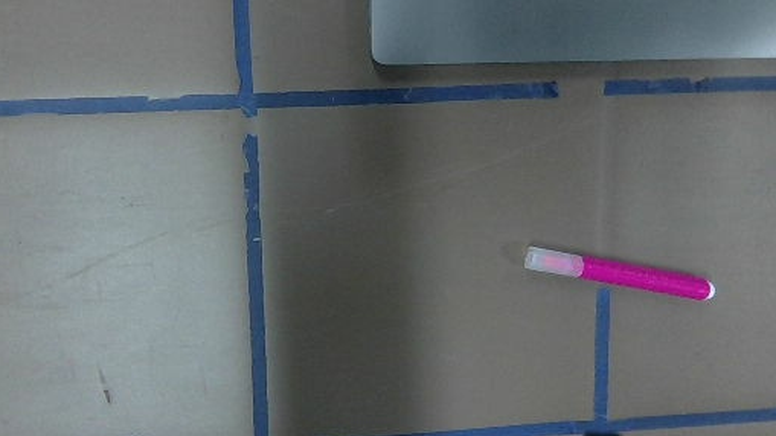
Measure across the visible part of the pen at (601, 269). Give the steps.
Physical size ≈ 13.7 cm
Edge pixels: (527, 256), (714, 291)
Apparent size = √((714 − 527)² + (291 − 256)²) = 190 px
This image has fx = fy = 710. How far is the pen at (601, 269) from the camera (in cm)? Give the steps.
Distance = focal length × physical size / apparent size = 710 × 13.7 / 190 = 51.2 cm
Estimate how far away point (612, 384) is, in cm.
51.4
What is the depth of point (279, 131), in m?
0.47
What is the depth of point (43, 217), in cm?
46.6
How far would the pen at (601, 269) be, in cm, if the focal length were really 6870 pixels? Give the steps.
Distance = focal length × physical size / apparent size = 6870 × 13.7 / 190 = 495.4 cm
